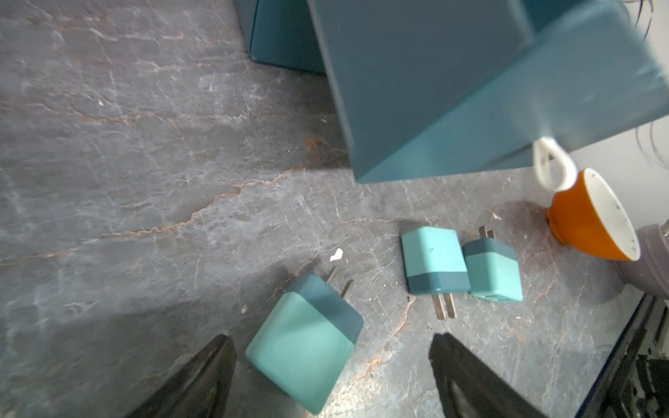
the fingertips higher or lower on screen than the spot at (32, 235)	lower
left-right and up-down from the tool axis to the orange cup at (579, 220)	0.31 meters right; 0.05 meters down
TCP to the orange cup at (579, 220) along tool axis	0.19 meters
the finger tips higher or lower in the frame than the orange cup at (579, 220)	lower
